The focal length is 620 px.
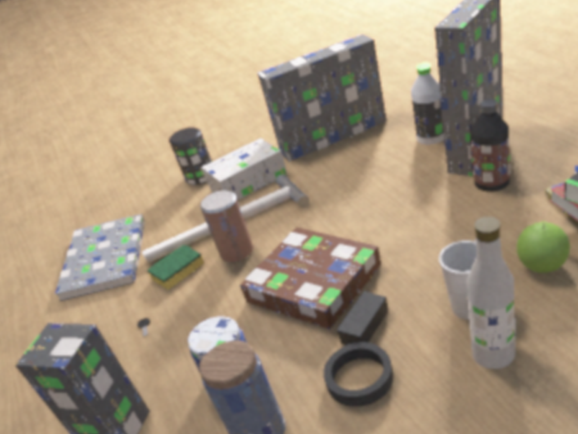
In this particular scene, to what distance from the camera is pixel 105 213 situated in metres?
1.44

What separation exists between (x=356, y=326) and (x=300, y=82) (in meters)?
0.64

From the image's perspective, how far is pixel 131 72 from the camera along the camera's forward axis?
2.17 m

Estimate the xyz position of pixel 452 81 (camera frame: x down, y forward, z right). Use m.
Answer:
(-0.247, 1.123, 0.298)

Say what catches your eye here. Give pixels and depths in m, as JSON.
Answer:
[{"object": "book", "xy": [102, 257], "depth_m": 1.259}, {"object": "can", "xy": [190, 154], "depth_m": 1.405}, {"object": "hammer", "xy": [249, 210], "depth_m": 1.274}, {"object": "bottle", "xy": [490, 149], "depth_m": 1.111}]

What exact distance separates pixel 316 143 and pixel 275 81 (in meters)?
0.18

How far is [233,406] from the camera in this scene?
748 mm

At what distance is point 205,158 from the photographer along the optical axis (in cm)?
142.8

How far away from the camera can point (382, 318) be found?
95.3cm

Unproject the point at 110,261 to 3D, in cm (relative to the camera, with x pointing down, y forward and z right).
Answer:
(8.8, 124.3, -34.1)

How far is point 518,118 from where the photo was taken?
1.36 m

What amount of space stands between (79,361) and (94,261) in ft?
1.60

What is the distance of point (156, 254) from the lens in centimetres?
122.9

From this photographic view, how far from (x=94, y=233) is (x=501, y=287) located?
35.29 inches

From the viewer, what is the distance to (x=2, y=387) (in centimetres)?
104.9
